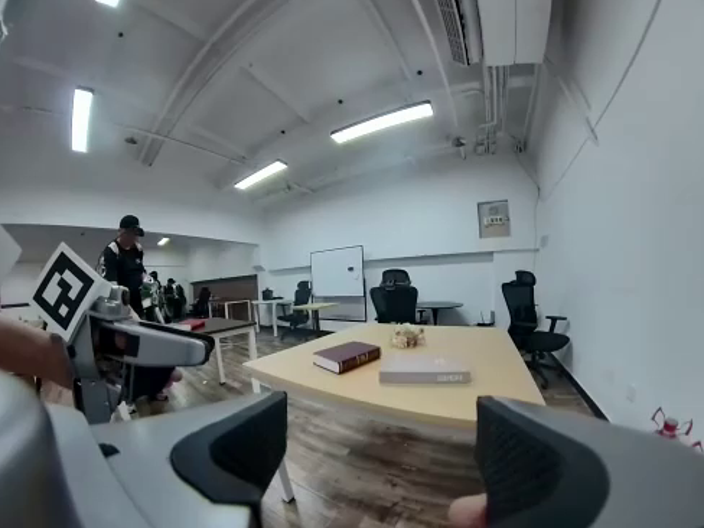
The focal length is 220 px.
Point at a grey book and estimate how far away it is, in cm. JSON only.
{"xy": [424, 375], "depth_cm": 60.4}
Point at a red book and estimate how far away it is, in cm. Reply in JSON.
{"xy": [346, 357], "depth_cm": 73.8}
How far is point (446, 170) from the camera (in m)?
3.115
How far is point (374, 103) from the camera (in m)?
2.269
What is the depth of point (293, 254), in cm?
456.2
